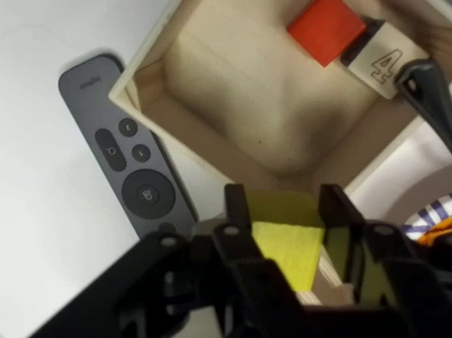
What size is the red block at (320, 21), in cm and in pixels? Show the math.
Physical size ≈ 2.9 cm
Opposite edges: (307, 8), (346, 47)
Size in pixels = √((346 − 307)² + (47 − 8)²) = 55 px
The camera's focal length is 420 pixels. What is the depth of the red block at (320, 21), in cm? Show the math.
Distance = focal length × physical size / size in pixels = 420 × 2.9 / 55 = 22.1 cm
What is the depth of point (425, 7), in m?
0.197
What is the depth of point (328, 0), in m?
0.215
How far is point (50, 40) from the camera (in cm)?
27.4
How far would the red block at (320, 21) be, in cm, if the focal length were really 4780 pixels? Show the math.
Distance = focal length × physical size / size in pixels = 4780 × 2.9 / 55 = 252.0 cm
